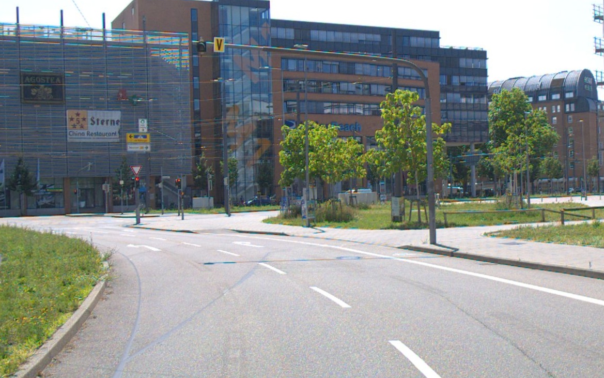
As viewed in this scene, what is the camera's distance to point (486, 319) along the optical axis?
10642 millimetres

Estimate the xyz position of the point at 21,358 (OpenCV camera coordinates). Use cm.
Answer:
(-253, 146, 782)

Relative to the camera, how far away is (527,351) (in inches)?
326

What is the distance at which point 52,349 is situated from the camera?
8426mm

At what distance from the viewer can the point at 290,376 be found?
24.4ft

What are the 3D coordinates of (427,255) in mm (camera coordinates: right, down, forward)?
(3544, 1784, 23334)

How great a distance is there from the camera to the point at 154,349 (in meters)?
8.88

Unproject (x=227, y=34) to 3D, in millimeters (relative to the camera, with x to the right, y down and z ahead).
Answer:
(-2099, -4165, 23991)

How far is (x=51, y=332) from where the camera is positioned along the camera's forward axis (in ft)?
30.1

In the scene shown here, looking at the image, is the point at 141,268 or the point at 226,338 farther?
the point at 141,268

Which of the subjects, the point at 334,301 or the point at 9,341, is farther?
the point at 334,301

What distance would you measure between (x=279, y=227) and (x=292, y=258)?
2175cm

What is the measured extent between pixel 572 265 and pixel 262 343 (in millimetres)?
9828

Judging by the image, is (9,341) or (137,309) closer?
(9,341)

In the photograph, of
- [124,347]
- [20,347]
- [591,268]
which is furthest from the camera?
[591,268]

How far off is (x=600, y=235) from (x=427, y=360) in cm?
1845

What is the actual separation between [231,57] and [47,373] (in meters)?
17.2

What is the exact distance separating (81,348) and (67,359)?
0.55m

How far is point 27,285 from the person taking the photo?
49.6 feet

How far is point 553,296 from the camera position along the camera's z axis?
41.6 ft

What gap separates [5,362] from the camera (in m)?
7.79

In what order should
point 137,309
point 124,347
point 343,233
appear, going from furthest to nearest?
point 343,233
point 137,309
point 124,347

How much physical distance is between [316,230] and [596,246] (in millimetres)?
20401
